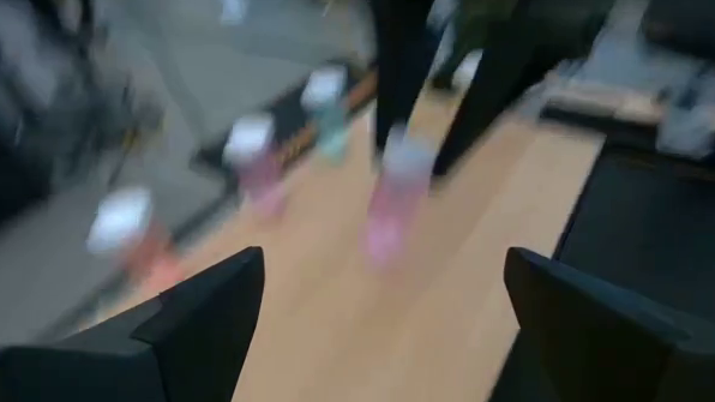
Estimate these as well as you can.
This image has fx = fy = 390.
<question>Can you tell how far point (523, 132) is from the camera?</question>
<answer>32.5 centimetres</answer>
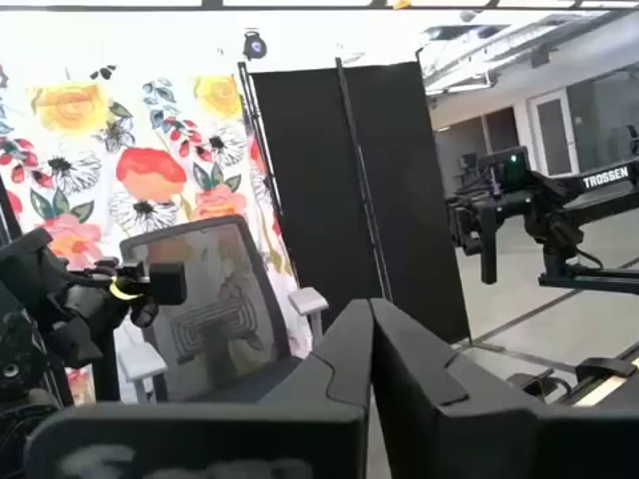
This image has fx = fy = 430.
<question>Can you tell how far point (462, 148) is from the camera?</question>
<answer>463.5 centimetres</answer>
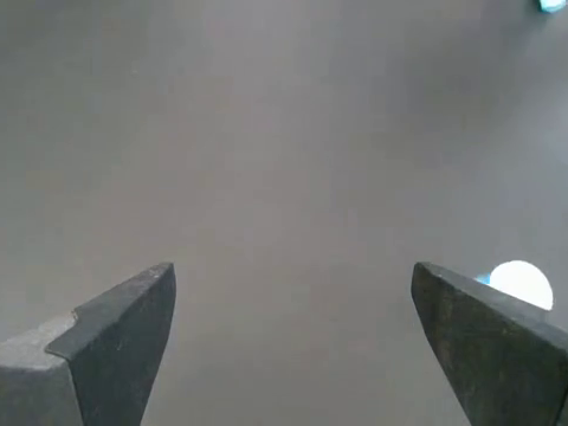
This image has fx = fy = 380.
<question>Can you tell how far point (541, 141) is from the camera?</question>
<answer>31.0 centimetres</answer>
